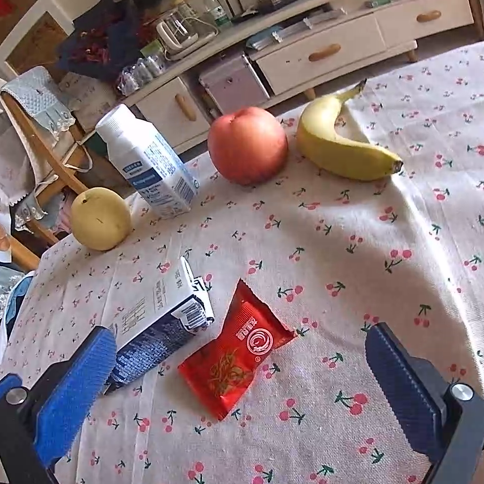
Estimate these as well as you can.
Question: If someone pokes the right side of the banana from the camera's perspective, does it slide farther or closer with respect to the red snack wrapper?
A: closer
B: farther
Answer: A

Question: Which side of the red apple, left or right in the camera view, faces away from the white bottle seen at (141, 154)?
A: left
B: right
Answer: B

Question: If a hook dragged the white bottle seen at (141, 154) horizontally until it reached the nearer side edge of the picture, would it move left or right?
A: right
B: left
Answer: B

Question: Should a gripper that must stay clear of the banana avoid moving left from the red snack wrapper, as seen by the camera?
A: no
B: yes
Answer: A

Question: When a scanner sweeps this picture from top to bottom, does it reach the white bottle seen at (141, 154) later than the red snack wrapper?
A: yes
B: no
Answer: B

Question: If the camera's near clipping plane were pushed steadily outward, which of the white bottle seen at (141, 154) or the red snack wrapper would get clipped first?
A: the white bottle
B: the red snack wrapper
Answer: B

